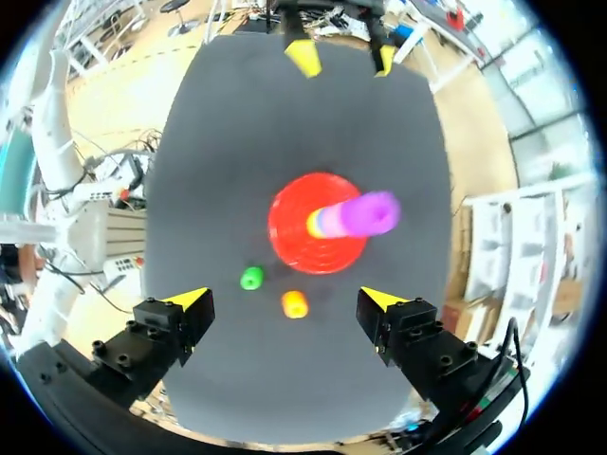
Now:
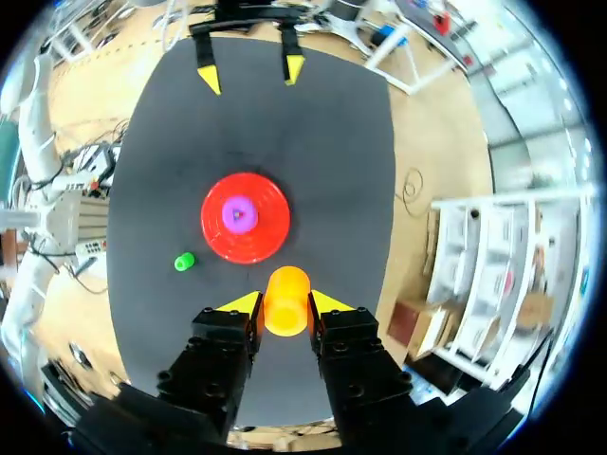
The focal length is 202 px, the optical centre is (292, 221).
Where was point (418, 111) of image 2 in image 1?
[440, 108]
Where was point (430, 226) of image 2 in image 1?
[464, 224]
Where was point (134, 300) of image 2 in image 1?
hidden
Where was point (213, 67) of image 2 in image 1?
[306, 44]
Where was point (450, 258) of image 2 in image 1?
[486, 254]
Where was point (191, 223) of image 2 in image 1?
[255, 233]
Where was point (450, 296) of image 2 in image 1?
[487, 292]
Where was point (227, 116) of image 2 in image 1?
[284, 114]
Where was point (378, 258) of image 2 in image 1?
[444, 256]
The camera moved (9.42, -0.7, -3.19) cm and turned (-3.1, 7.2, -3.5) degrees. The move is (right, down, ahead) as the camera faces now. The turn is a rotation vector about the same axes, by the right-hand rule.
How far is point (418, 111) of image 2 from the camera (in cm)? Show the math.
In image 1: (440, 108)
Lens distortion: too large to triangulate
Depth ≈ 139.5 cm
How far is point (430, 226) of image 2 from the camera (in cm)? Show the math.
In image 1: (464, 224)
Lens distortion: too large to triangulate
Depth ≈ 140.8 cm
